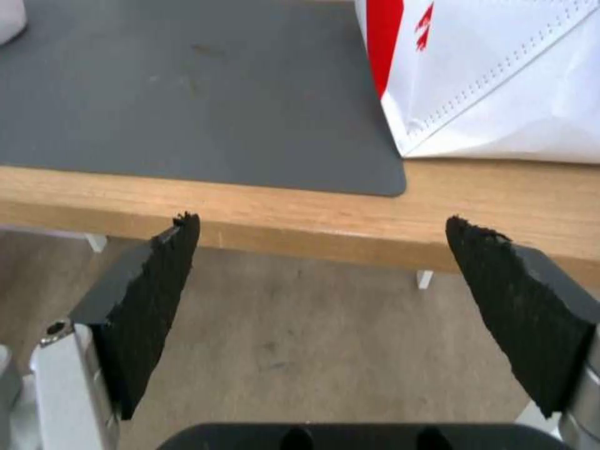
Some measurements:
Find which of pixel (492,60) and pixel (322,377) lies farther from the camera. Pixel (322,377).
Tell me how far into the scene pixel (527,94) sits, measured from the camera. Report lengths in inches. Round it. 8 inches.
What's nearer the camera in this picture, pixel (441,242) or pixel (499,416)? Pixel (441,242).
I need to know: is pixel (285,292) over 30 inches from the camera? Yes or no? Yes.
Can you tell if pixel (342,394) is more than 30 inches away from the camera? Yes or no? Yes.
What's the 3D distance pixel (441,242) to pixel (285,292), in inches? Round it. 39 inches.
